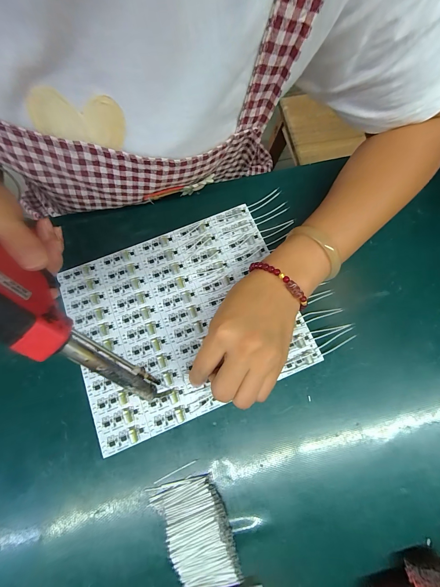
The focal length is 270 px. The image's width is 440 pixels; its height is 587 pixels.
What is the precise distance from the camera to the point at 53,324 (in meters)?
0.172

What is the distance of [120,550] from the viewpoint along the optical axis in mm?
234

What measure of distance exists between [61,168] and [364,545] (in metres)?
0.414

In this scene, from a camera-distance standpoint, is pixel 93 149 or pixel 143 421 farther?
pixel 143 421

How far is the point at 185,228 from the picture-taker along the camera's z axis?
0.319 meters

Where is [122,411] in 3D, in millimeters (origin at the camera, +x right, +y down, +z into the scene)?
(-95, 115, 262)

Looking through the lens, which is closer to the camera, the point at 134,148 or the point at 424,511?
the point at 134,148

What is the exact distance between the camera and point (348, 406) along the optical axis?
26.6 centimetres

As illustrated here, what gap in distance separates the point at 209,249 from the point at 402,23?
0.229 meters

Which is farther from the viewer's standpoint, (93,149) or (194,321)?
(194,321)

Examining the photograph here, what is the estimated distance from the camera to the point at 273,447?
0.843ft

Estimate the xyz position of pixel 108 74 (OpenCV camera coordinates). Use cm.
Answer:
(-7.3, -14.3, 17.6)

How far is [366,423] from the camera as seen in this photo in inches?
10.24

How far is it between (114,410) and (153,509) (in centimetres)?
9.3

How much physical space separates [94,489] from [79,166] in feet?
0.935

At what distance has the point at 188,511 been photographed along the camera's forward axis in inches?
9.05

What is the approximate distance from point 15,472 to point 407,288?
0.437 metres

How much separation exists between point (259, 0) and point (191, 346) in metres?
0.265

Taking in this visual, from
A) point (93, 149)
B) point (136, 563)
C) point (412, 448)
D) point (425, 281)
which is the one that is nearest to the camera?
point (93, 149)

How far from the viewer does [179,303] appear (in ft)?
0.964

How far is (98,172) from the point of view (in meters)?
0.227

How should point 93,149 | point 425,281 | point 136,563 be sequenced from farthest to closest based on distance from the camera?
point 425,281, point 136,563, point 93,149

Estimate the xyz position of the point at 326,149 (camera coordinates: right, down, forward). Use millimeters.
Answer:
(254, -344, 642)
